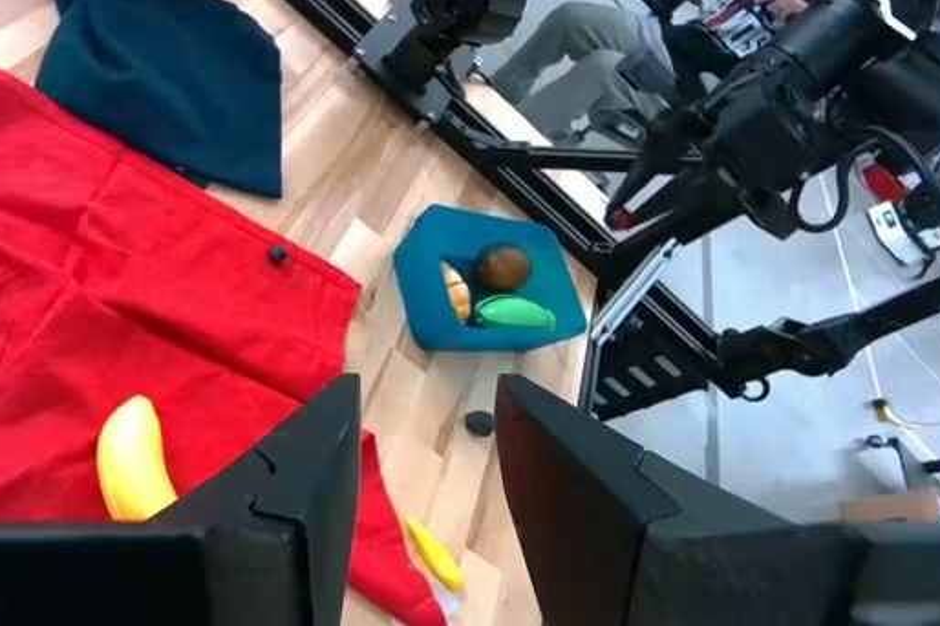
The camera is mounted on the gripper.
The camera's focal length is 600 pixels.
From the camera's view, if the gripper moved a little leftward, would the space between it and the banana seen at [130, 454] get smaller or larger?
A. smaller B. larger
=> A. smaller
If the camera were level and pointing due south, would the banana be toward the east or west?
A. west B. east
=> B. east
